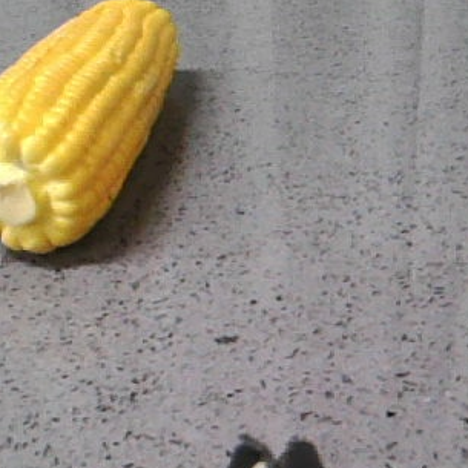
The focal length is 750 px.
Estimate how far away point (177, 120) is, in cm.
31.6
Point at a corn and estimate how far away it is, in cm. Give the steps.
Pixel: (62, 121)
Opposite edges: (14, 63), (126, 176)
Apparent size = √((126 - 14)² + (176 - 63)²) = 159 px
Real size ≈ 5.0 cm
Distance = focal length · real size / apparent size = 750 · 5.0 / 159 = 23.6 cm
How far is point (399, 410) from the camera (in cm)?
18.1
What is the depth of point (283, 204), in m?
0.260
